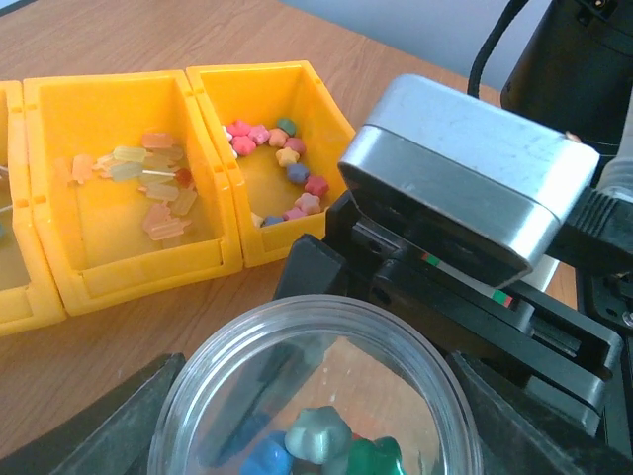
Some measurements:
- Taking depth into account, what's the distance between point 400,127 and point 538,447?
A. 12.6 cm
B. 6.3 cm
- B
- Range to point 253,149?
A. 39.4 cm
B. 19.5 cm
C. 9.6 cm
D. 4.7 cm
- A
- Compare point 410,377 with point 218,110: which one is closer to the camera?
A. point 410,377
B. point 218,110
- A
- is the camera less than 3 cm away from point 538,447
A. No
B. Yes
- A
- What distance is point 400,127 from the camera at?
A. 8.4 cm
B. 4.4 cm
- A
